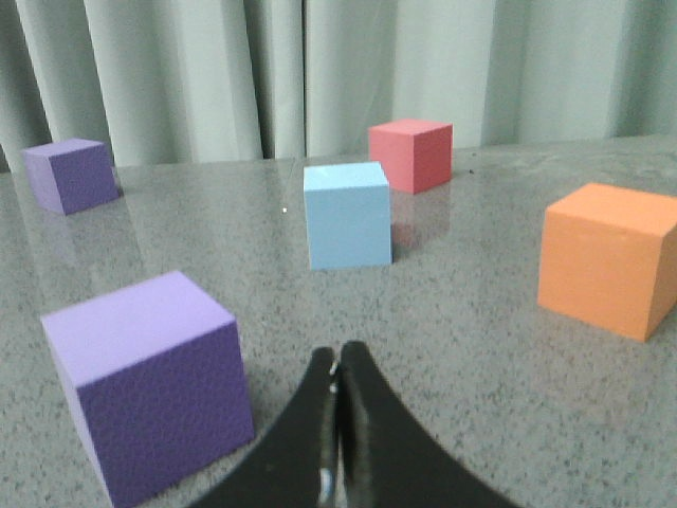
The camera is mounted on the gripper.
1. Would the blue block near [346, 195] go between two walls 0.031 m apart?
Nope
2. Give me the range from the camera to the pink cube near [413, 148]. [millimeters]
505 mm
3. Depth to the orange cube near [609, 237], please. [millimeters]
272 mm
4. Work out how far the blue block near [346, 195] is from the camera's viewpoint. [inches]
14.2 in
